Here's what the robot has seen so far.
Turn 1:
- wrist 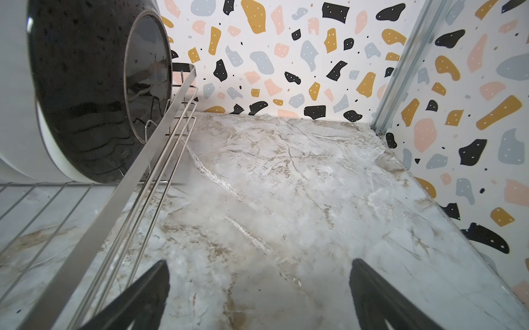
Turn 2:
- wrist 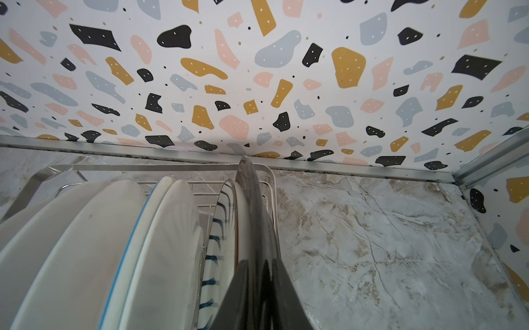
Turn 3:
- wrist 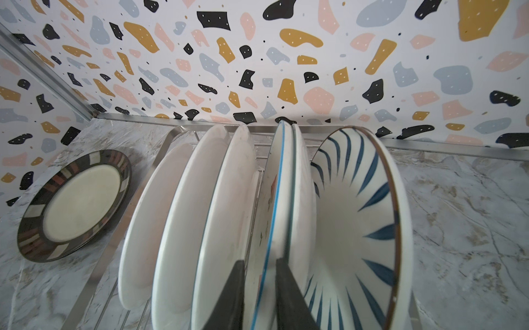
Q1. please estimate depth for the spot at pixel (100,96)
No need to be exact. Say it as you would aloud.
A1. Fifty-three centimetres.

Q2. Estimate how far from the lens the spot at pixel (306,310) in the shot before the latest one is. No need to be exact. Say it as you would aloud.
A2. Twenty-six centimetres.

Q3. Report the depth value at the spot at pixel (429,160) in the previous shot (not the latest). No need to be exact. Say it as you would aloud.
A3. Thirty-nine centimetres.

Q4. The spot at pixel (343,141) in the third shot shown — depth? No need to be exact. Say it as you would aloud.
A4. Nineteen centimetres.

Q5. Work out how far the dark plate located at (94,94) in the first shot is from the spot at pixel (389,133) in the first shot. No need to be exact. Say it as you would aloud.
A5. Fifty-seven centimetres.

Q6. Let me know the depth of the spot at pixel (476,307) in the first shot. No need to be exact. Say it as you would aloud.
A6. Seventeen centimetres.

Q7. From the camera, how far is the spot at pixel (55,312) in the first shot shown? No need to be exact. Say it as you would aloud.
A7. Seven centimetres.

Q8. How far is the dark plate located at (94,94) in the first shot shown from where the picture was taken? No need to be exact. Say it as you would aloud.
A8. Fourteen centimetres.

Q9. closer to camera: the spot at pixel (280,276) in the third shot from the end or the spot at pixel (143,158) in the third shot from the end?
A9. The spot at pixel (143,158) in the third shot from the end.

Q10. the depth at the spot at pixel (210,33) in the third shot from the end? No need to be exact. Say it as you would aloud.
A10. Forty centimetres.

